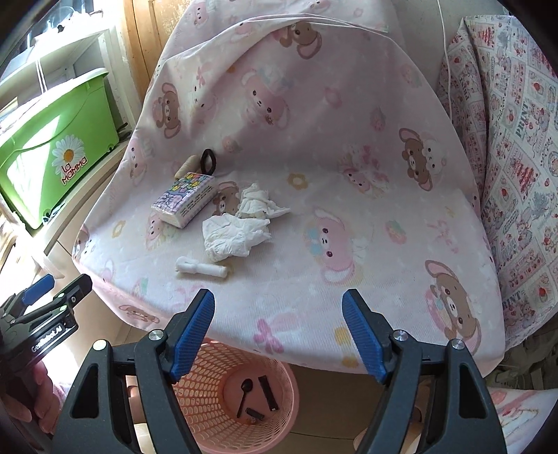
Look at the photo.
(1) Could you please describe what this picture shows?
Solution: The picture shows black gripper fingers in front of a surface covered with a pale pink cartoon-print cloth, on which lie crumpled white pieces, a small box and a few other small items, with a pink basket below and a green container to the left.
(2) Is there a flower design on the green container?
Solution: Yes, the green container bears a flower design.
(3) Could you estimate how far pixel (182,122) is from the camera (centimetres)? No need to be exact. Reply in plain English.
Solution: About 29 centimetres.
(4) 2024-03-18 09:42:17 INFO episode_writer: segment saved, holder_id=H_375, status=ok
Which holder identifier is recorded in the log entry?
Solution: H_375
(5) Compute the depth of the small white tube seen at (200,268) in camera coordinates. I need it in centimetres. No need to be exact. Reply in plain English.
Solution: Close to 18 centimetres.
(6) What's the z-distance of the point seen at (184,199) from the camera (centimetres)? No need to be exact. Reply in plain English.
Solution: 22 centimetres, roughly.
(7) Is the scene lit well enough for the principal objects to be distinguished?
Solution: Yes, the scene is sufficiently bright for the principal objects to be distinguished clearly.
